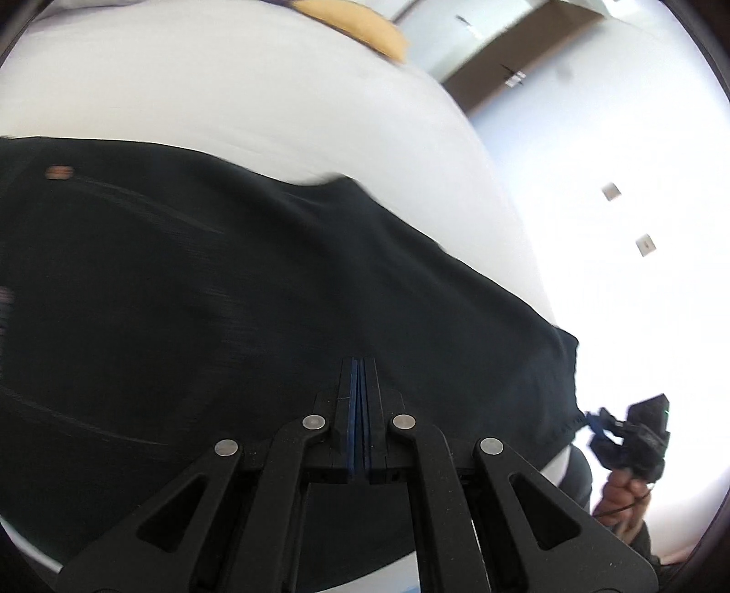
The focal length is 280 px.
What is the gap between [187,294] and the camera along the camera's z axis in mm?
138

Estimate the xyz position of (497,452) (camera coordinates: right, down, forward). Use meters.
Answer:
(0.036, 0.041, 0.060)

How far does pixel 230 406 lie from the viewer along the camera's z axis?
13.0 centimetres

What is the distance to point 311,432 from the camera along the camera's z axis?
0.07m

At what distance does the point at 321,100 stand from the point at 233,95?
0.486ft

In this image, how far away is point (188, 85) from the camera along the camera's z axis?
0.21m

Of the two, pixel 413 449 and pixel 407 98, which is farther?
pixel 407 98

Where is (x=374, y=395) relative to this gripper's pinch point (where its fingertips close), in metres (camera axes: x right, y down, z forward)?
(0.005, -0.001, -0.037)

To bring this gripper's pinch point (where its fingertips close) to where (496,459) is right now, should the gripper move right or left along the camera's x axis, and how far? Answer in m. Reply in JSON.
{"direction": "right", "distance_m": 0.035}

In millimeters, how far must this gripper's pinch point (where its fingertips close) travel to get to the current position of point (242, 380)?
65

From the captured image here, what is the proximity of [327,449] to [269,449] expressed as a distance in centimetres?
1.6

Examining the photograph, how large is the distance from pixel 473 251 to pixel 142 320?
41.6 cm

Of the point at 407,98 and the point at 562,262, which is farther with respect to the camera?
the point at 562,262

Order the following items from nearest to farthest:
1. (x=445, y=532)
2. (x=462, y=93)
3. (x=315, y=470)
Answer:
(x=445, y=532) < (x=315, y=470) < (x=462, y=93)

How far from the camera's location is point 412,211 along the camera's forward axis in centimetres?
34.4

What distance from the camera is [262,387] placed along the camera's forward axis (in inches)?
5.72

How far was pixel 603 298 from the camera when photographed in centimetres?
108.5

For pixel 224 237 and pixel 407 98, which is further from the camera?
pixel 407 98

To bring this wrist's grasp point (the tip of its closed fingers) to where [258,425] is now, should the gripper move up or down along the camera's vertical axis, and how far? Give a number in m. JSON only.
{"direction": "down", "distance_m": 0.035}

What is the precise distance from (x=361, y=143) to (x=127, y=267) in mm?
324

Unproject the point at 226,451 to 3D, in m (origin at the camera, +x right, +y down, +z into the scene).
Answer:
(-0.036, 0.043, 0.063)

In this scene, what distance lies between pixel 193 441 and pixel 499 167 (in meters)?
2.13

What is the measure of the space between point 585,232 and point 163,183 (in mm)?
1696

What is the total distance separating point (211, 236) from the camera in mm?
161

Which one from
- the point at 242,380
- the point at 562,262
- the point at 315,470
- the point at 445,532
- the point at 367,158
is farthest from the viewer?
the point at 562,262

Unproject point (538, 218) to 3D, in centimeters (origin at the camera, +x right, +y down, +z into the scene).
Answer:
(105.2, -45.6, 139.9)

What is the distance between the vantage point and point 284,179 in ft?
0.76
